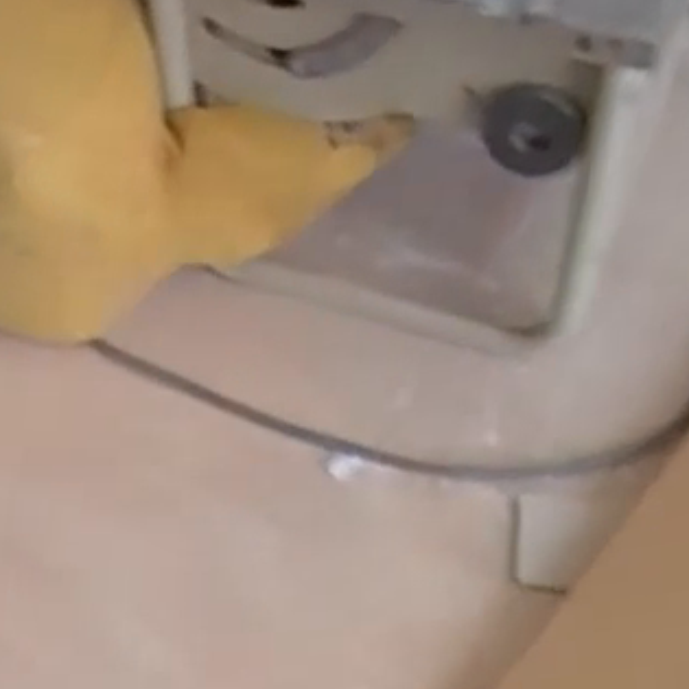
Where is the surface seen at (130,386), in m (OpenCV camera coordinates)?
(-0.147, 0.028, 0.885)

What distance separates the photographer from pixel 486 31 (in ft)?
2.340

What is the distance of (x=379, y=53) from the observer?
768mm

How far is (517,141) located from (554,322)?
0.163 m

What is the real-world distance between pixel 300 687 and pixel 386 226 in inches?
14.72

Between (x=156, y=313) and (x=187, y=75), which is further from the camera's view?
(x=156, y=313)

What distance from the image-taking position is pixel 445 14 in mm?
712

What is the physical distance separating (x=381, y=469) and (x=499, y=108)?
23.9cm

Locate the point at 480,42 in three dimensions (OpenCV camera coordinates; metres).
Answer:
(0.072, -0.164, 0.726)

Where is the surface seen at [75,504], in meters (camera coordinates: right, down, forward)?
(-0.172, 0.102, 0.820)

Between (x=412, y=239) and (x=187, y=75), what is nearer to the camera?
(x=187, y=75)

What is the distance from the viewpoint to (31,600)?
2.568 feet

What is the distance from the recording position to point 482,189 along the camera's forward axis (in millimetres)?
949

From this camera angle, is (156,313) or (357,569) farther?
(156,313)

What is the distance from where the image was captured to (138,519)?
32.21 inches

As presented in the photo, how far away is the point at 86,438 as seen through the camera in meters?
0.850

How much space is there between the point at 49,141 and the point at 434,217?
0.348m

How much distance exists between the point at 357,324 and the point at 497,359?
0.330 ft

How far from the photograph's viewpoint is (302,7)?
0.757m

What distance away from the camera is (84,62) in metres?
0.785

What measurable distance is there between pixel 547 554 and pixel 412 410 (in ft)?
0.443
